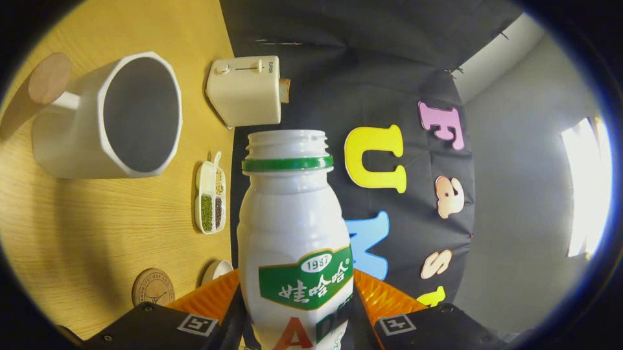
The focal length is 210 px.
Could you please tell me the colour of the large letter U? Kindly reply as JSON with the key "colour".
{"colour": "yellow"}
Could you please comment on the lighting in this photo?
The scene is well lit, with an overexposed bright patch at the right side.
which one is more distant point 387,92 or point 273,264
point 387,92
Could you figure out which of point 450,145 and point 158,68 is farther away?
point 450,145
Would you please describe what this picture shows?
A gripper holds a bottle in front of a wooden table with a toaster, a mug-like container and a divided dish of grains, beside a dark backdrop decorated with colourful letters.
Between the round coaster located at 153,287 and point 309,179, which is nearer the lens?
point 309,179
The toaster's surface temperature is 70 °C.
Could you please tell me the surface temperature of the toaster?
The toaster's surface temperature is 70 °C.
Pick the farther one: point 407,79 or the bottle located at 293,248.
point 407,79
